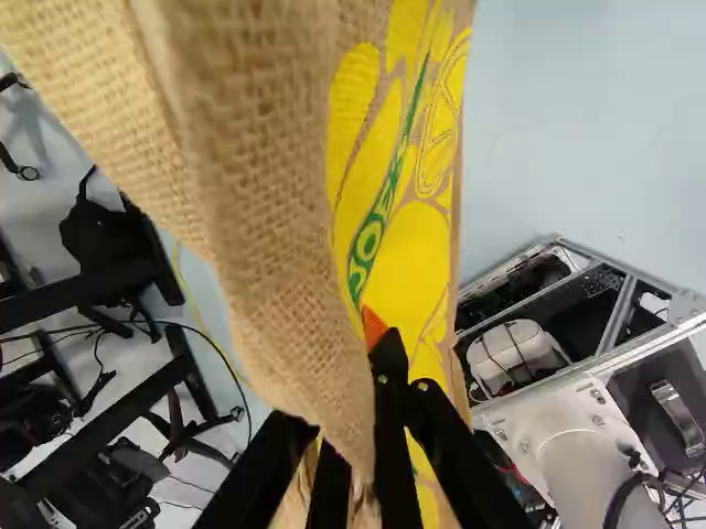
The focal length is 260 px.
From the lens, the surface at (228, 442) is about 1.512 m away.
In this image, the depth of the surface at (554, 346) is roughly 0.521 m.
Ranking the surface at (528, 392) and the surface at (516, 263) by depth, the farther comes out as the surface at (516, 263).
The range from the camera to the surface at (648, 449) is 0.426 m.
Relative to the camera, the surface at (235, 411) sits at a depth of 1.359 m.
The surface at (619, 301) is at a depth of 0.447 m.
